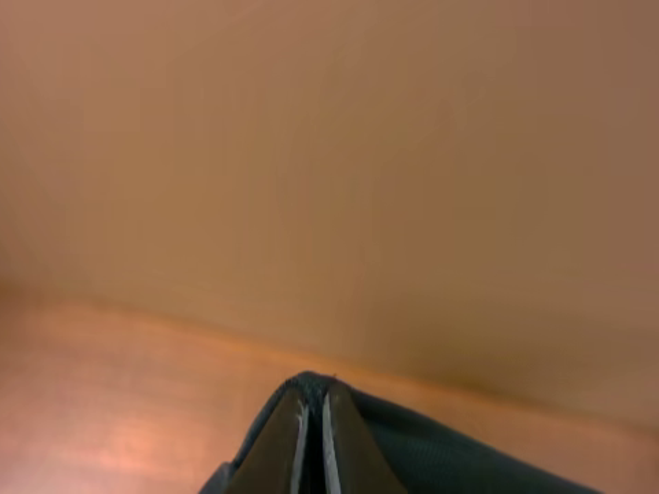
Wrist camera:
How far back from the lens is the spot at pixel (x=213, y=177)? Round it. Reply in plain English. I'd say 0.45 meters.
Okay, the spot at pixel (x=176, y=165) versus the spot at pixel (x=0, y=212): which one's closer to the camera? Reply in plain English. I'd say the spot at pixel (x=176, y=165).
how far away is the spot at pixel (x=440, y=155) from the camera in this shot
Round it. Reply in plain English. I'd estimate 0.39 meters.
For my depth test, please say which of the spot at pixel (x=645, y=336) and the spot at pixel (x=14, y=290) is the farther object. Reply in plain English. Probably the spot at pixel (x=14, y=290).
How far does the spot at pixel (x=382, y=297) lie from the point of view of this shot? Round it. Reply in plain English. Its depth is about 0.52 meters.
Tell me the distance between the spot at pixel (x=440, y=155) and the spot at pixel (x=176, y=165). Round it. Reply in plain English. It comes to 0.25 meters.
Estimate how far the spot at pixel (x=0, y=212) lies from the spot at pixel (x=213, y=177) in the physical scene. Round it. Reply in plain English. I'd say 0.29 meters.
